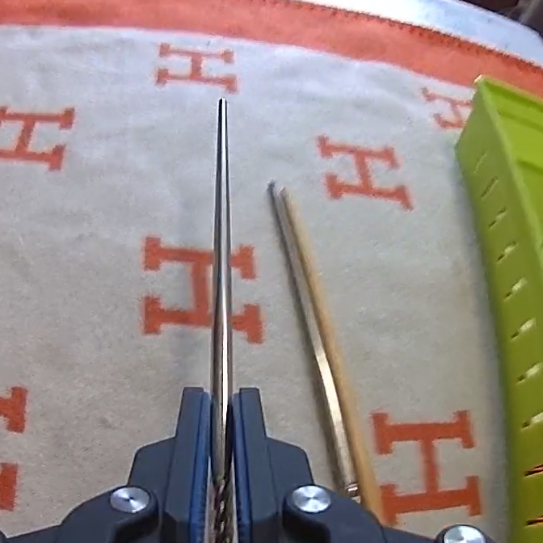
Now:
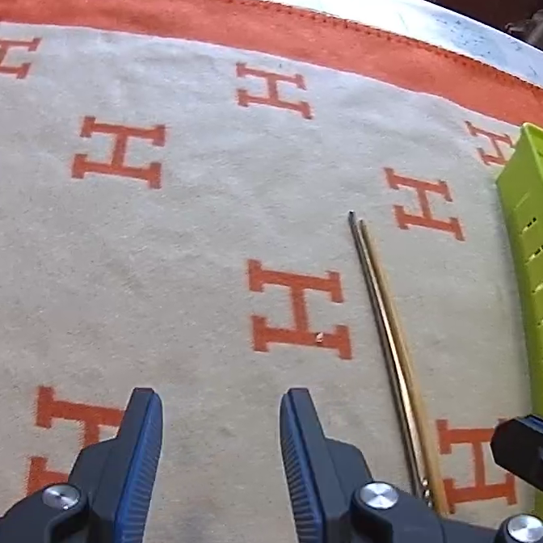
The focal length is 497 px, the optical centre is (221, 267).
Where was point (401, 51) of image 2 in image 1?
[349, 24]
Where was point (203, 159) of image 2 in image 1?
[110, 138]
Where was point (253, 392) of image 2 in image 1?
[139, 379]
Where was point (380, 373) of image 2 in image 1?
[298, 359]
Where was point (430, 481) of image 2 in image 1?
[360, 486]
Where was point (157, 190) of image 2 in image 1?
[58, 171]
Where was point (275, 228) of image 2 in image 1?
[181, 203]
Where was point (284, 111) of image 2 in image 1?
[206, 87]
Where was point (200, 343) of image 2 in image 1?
[84, 325]
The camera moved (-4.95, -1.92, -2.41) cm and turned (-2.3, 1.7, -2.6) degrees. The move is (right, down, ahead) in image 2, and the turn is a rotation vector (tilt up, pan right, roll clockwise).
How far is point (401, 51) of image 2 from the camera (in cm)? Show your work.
In image 1: (349, 24)
Lens distortion: too large to triangulate
Estimated depth ≈ 35.6 cm
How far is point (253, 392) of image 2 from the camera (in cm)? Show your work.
In image 1: (139, 379)
Lens distortion: small
With the camera's turn undone = (139, 379) rotated by (2.3, -1.7, 2.6) degrees = (120, 355)
Parallax in x = 120 - 253 = -133 px
Pixels from centre = 120 - 221 = -101 px
Depth = (focal length × move right - pixels from centre × move ahead) / parallax = (497 × (-4.95) - (-101) × (-2.41)) / (-133) = (-2460.15 - 243.41) / (-133) = -2703.56 / (-133) = 20.3 cm
